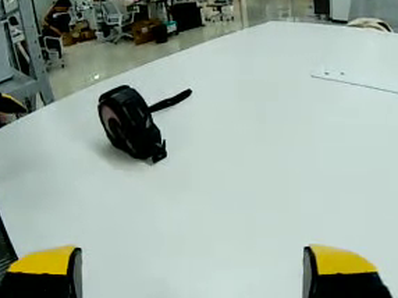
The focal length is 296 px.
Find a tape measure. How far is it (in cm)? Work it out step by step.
Pixel: (131, 123)
Edge pixels: (140, 159), (144, 100)
Apparent span = sqrt((144 - 140)^2 + (159 - 100)^2) = 59 px
Actual span: about 7.6 cm
Depth = focal length * actual span / apparent span = 296 * 7.6 / 59 = 38.1 cm
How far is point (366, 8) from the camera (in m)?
1.103
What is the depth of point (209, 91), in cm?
55.9
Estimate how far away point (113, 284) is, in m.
0.207
